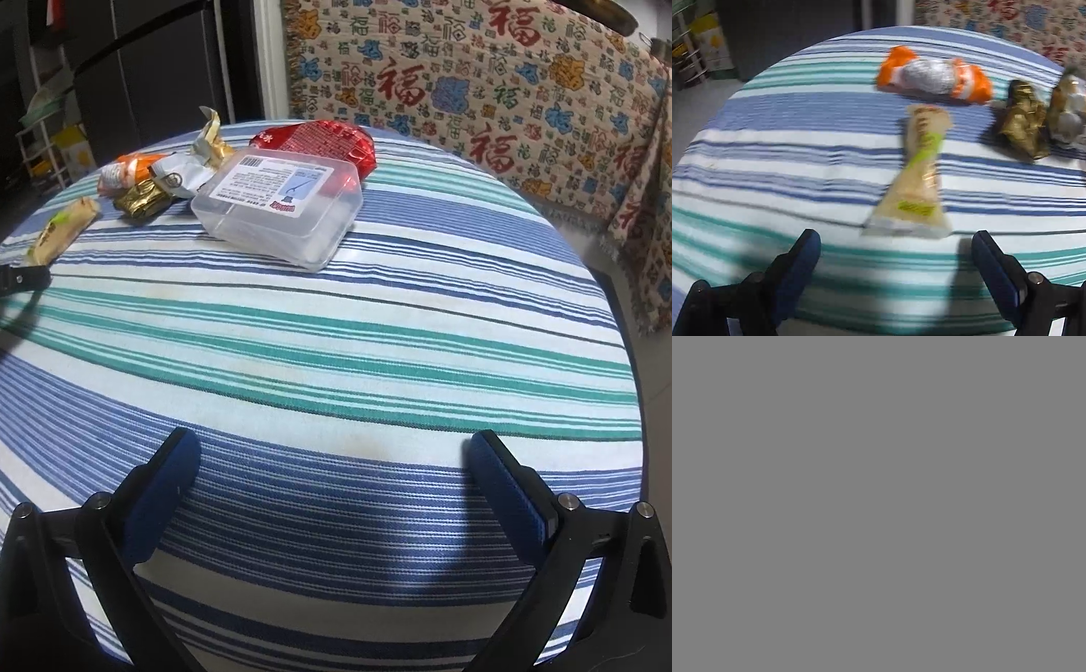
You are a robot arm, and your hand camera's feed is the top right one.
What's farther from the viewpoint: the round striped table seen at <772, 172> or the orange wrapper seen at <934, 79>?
The orange wrapper, by depth.

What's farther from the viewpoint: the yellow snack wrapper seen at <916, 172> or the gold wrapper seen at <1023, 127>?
The gold wrapper, by depth.

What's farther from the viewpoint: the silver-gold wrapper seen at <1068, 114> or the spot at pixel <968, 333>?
The silver-gold wrapper seen at <1068, 114>, by depth.

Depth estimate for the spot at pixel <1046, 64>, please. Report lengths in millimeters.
The camera is 271 millimeters from the spot at pixel <1046, 64>.

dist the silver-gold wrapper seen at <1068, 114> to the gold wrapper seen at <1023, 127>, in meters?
Best guess: 0.05 meters.

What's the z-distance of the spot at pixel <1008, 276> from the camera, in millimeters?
I'd say 68 millimeters.

